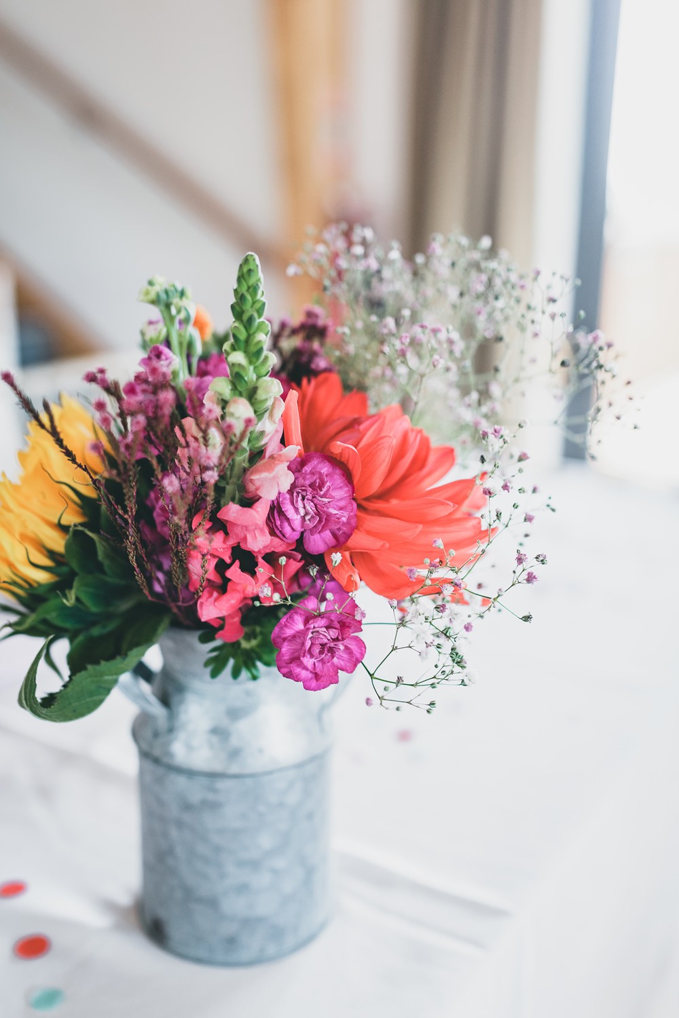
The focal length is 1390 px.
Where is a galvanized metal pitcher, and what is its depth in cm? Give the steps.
Position in the image: (232, 809)
Endpoints: (195, 632), (248, 962)
Size in the image = √((248 − 195)² + (962 − 632)²) = 334 px
True size ≈ 20.5 cm
Distance from the camera = focal length × true size / size in the image = 1390 × 20.5 / 334 = 85.3 cm
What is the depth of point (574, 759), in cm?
112.3
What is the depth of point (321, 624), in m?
0.700
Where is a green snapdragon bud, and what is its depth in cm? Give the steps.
Position in the image: (250, 345)
Endpoints: (246, 256), (250, 449)
Size in the image = √((250 − 246)² + (449 − 256)²) = 193 px
True size ≈ 9.9 cm
Distance from the camera = focal length × true size / size in the image = 1390 × 9.9 / 193 = 71.3 cm
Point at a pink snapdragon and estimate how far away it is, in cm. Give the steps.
Position in the image: (252, 527)
Endpoints: (224, 506), (286, 551)
Size in the image = √((286 − 224)² + (551 − 506)²) = 77 px
True size ≈ 3.9 cm
Distance from the camera = focal length × true size / size in the image = 1390 × 3.9 / 77 = 70.4 cm
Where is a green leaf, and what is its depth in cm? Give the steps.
Position in the image: (77, 686)
Endpoints: (24, 708), (168, 620)
Size in the image = √((168 − 24)² + (708 − 620)²) = 169 px
True size ≈ 9.3 cm
Distance from the camera = focal length × true size / size in the image = 1390 × 9.3 / 169 = 76.5 cm
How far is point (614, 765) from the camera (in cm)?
111.4
